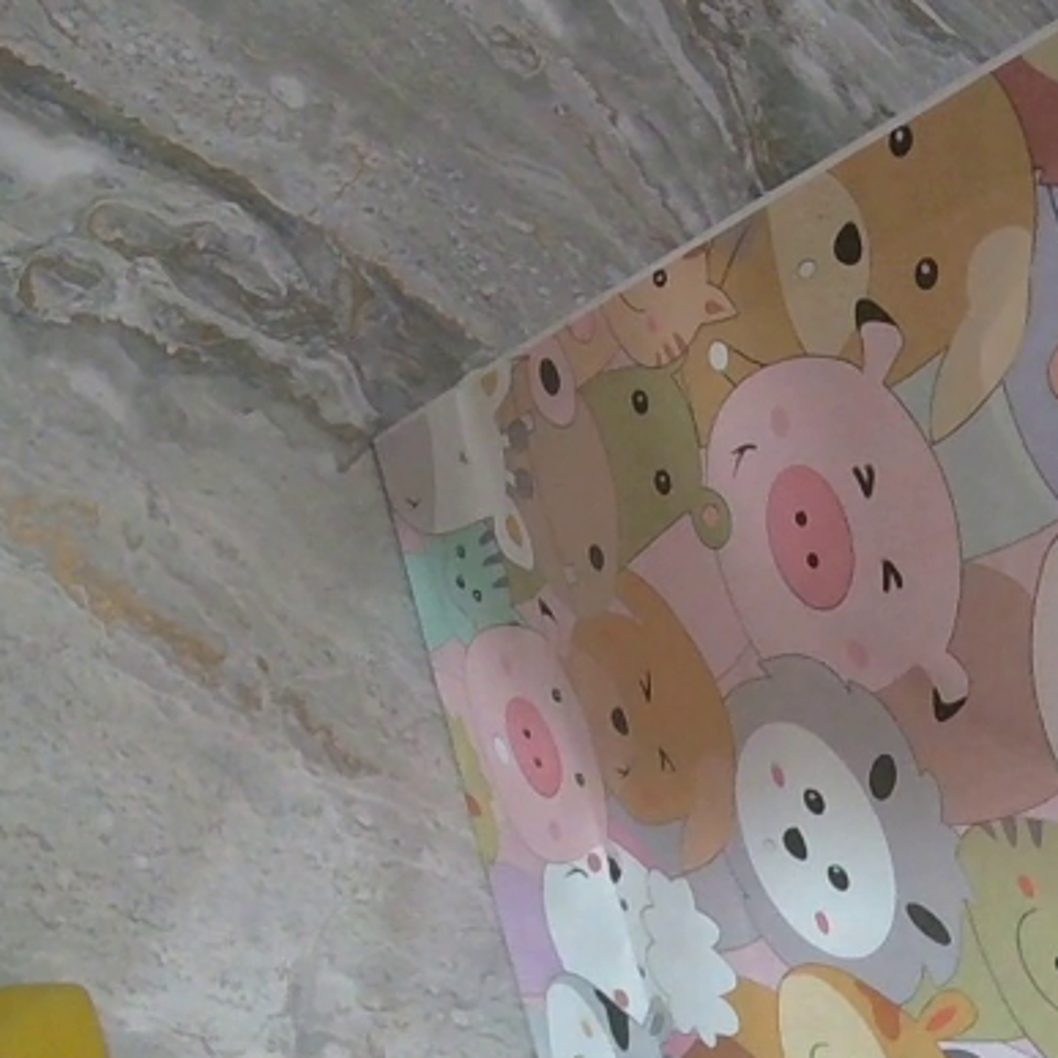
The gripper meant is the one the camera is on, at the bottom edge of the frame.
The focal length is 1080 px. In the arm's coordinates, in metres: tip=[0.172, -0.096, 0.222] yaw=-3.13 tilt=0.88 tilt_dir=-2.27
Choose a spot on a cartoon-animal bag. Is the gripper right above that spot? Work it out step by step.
Cartoon-animal bag: pixel (805, 550)
Spot straight below the gripper: (92, 908)
Error right in the image ≈ 0.087 m
Error up in the image ≈ 0.070 m
Image right, in the arm's axes = (cos(yaw), sin(yaw)) = (cos(-3.13), sin(-3.13)) = (-1.000, -0.012)
Image up, in the arm's axes = (-sin(yaw), cos(yaw)) = (0.012, -1.000)
Move = error right · image right + error up · image up = 0.087 · (-1.000, -0.012) + 0.070 · (0.012, -1.000) = (-0.086, -0.071) m
New position = tip + move = (0.172, -0.096) + (-0.086, -0.071) = (0.086, -0.167) m
Length of the move = √((-0.086)² + (-0.071)²) = 0.112 m
Lined up (within 0.02 m)? 0.112 ≥ 0.02, so no
